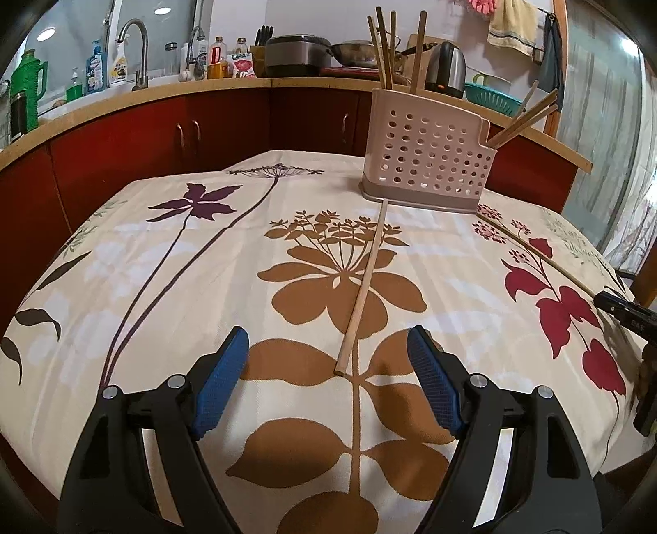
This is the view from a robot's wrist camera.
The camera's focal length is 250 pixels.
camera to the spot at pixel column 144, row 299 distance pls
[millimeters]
159
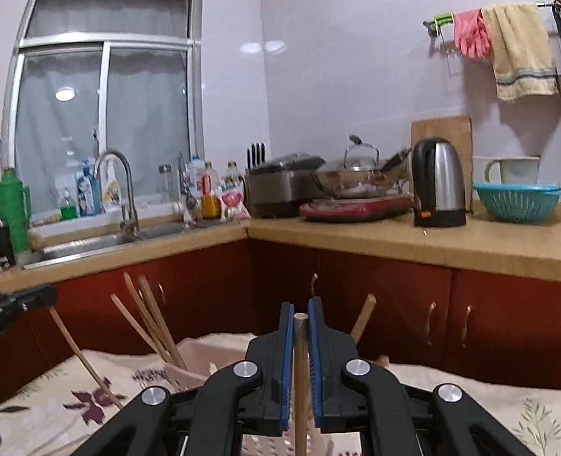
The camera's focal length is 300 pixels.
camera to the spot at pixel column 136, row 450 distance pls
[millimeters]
46
